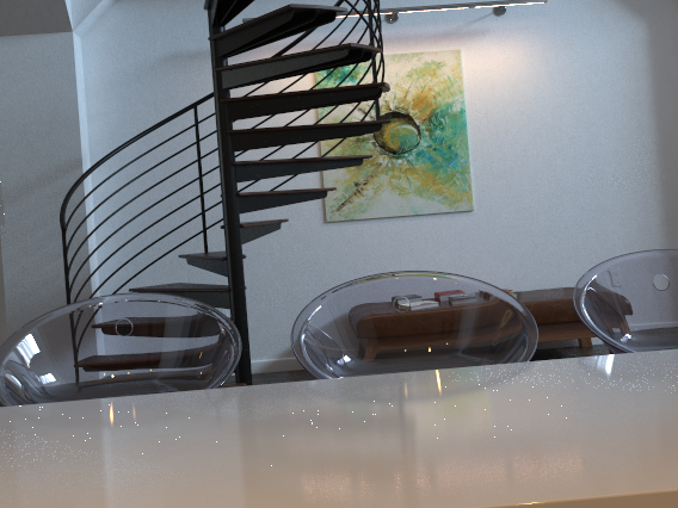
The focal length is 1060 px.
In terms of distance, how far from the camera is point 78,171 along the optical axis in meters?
7.38

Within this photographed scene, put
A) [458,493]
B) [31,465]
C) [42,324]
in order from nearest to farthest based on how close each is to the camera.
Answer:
[458,493] < [31,465] < [42,324]

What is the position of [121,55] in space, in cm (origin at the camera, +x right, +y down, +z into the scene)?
(-159, -145, 766)

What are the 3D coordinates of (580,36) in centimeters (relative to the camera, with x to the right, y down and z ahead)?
(180, -163, 782)

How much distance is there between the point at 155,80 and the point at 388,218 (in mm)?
1987

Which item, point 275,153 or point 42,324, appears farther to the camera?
point 275,153

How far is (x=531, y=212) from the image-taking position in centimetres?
786

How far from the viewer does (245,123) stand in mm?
7722

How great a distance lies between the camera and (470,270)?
25.8 feet

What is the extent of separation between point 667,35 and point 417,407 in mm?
6861

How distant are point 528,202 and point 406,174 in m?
0.93

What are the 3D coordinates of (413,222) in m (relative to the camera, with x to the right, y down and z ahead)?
(0.55, -0.24, 7.82)

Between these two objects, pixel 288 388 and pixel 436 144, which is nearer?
pixel 288 388

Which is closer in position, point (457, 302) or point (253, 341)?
point (457, 302)

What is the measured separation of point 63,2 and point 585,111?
151 inches

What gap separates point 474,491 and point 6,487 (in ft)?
1.98

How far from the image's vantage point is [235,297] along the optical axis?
20.5ft

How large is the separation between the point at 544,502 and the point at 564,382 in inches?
27.1

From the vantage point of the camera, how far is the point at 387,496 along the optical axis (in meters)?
1.20

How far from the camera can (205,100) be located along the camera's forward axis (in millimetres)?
7183

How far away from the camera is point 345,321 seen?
245 cm

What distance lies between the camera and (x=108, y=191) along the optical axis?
25.2ft

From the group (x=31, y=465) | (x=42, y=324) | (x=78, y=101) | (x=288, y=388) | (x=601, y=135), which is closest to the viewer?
(x=31, y=465)
